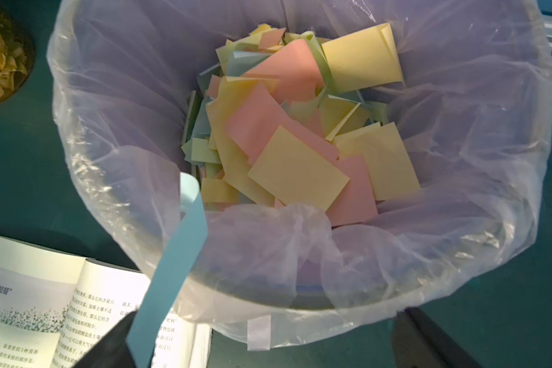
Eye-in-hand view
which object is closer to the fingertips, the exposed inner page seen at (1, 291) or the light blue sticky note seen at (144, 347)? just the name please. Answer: The light blue sticky note
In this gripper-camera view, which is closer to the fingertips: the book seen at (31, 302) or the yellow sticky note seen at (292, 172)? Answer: The yellow sticky note
